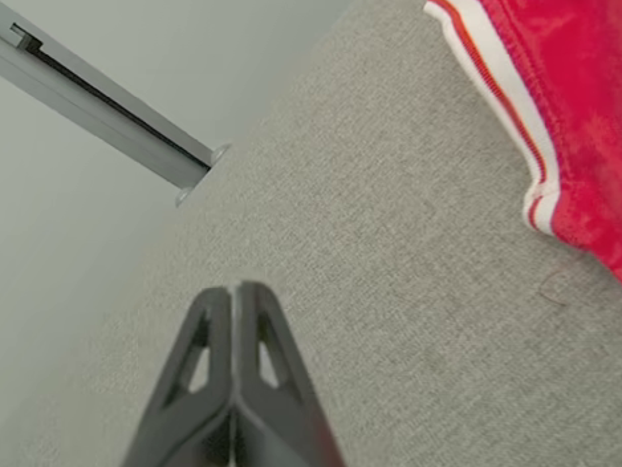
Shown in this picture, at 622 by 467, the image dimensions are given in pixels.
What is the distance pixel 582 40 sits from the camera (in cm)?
19.1

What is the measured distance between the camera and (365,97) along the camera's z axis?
332mm

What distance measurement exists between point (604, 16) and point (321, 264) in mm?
138

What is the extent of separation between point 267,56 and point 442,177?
56.2 centimetres

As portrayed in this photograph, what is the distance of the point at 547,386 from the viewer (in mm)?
180

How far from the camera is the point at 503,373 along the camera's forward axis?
19.0cm

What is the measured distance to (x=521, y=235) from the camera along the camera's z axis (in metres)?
0.213

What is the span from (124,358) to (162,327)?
1.43 inches

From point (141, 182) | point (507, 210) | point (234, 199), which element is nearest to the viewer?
point (507, 210)

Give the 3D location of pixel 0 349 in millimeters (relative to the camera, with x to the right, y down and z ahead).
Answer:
(-439, 165, 876)

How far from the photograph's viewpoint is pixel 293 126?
383mm

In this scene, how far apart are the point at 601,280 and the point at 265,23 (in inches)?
24.94

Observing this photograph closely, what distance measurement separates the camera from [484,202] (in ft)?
0.759

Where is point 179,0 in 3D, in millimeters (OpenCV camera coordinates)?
(-146, -256, 714)

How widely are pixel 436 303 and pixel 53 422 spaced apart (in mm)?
296

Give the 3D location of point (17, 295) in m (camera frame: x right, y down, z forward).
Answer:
(-0.396, 0.084, 0.841)

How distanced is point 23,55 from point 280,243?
0.534 meters

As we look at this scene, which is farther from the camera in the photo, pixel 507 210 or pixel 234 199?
pixel 234 199

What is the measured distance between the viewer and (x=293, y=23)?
30.00 inches

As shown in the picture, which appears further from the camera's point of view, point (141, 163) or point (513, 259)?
point (141, 163)

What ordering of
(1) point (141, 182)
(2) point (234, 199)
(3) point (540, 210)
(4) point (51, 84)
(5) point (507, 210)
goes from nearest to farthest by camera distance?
(3) point (540, 210) < (5) point (507, 210) < (2) point (234, 199) < (4) point (51, 84) < (1) point (141, 182)

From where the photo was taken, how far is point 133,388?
0.339 meters

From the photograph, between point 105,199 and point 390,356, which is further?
point 105,199
